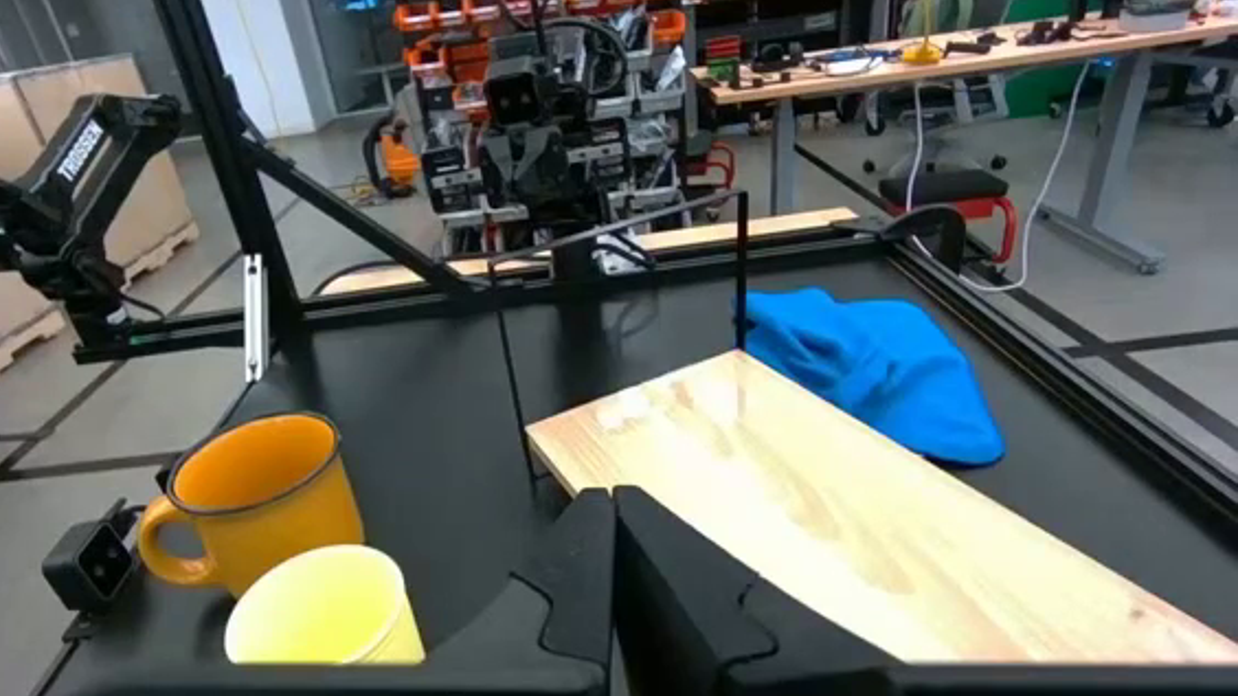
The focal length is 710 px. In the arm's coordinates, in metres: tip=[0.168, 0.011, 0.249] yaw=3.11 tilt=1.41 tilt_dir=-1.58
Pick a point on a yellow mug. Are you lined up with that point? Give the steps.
Yellow mug: pixel (323, 613)
Spot straight below the gripper: below the picture
Gap right in the picture ≈ -0.160 m
Gap up in the picture ≈ 0.180 m
Picture right, in the arm's axes = (cos(yaw), sin(yaw)) = (cos(3.11), sin(3.11)) = (-1.000, 0.032)
Picture up, in the arm's axes = (-sin(yaw), cos(yaw)) = (-0.032, -1.000)
Move = gap right · picture right + gap up · picture up = -0.160 · (-1.000, 0.032) + 0.180 · (-0.032, -1.000) = (0.154, -0.185) m
Goal = tip + move = (0.168, 0.011) + (0.154, -0.185) = (0.322, -0.174) m
Distance to move = √(0.154² + (-0.185)²) = 0.241 m
Lined up (within 0.02 m)? 0.241 ≥ 0.02, so no
